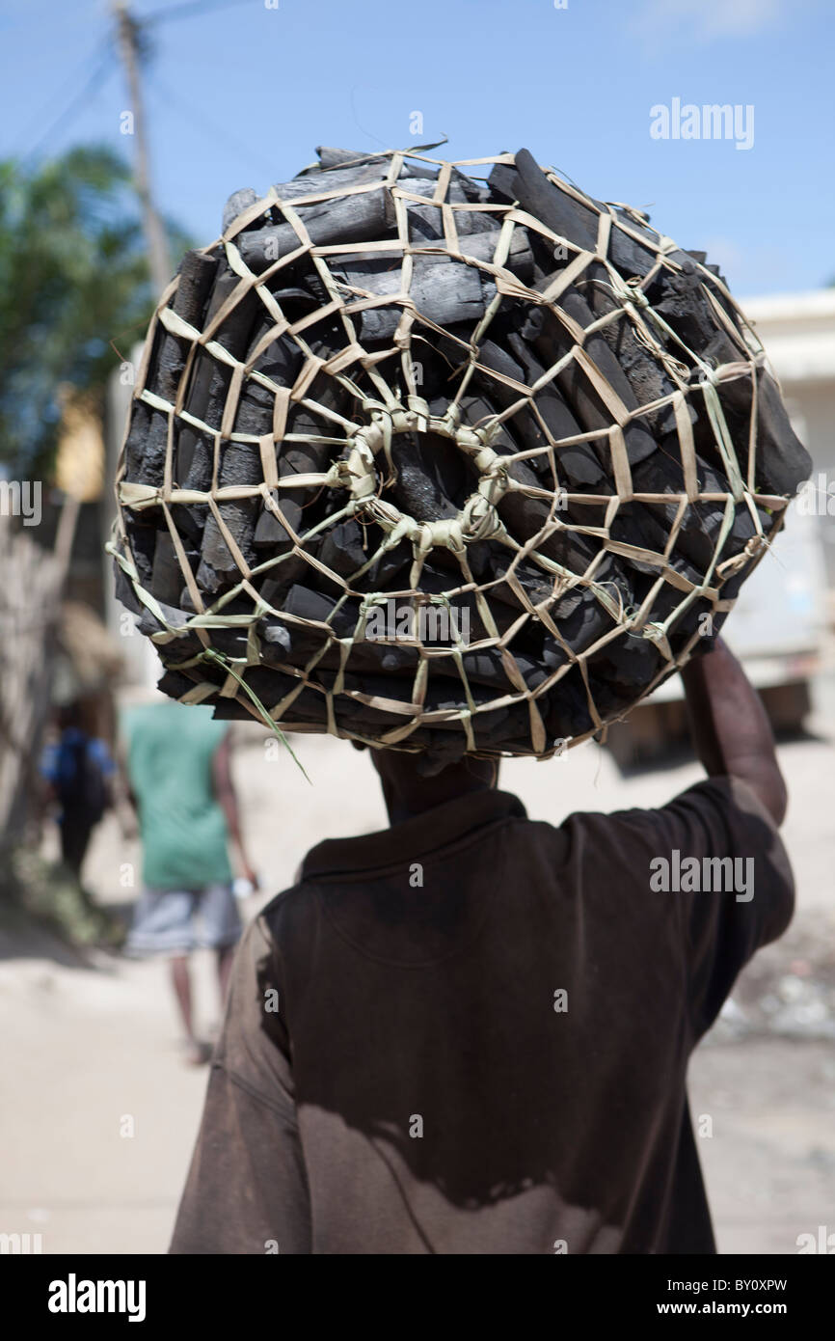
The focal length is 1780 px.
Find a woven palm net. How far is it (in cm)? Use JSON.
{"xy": [443, 457], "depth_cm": 188.1}
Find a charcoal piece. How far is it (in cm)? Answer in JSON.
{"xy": [212, 384], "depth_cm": 189.2}
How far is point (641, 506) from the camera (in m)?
1.901
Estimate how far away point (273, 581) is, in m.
1.879
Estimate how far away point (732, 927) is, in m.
2.242
